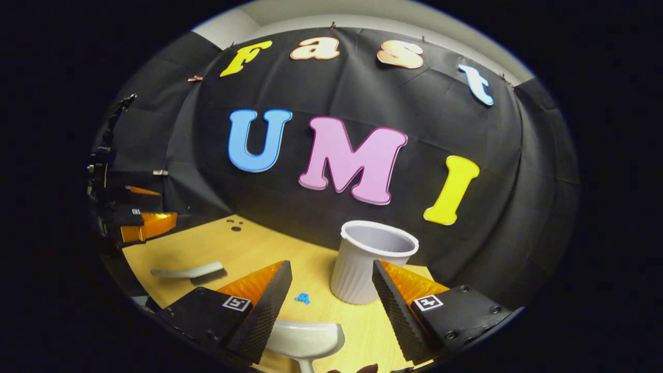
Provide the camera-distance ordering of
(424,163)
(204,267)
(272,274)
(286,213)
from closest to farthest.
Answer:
(272,274) < (204,267) < (424,163) < (286,213)

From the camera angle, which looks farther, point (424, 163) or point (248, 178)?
point (248, 178)

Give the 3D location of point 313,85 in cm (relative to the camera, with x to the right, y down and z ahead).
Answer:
(-8.0, -49.3, 55.1)

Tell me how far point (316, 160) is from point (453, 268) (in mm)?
910

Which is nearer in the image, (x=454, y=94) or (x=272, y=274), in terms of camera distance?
(x=272, y=274)

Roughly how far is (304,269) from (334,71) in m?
0.897

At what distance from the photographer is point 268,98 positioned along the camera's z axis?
60.3 centimetres

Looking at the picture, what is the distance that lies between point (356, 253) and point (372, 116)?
20.25 inches

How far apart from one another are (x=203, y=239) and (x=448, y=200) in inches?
41.59

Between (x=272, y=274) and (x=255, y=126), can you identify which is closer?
(x=272, y=274)

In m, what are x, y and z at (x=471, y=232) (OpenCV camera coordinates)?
(0.636, 0.217, 0.540)

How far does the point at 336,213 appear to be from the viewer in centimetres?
67.5

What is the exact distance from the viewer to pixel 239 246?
1.911 ft

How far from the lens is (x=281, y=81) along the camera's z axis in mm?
562

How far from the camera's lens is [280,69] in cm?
54.4

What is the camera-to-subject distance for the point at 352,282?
1.214 ft

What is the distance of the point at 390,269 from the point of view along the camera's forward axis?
0.403ft

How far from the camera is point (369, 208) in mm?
636

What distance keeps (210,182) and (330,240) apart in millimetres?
818

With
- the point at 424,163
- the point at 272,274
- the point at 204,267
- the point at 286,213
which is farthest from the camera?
the point at 286,213

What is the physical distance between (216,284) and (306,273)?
326mm

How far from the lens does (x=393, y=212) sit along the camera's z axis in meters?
0.616

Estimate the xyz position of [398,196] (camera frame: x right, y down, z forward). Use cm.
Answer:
(25.1, 2.4, 59.5)
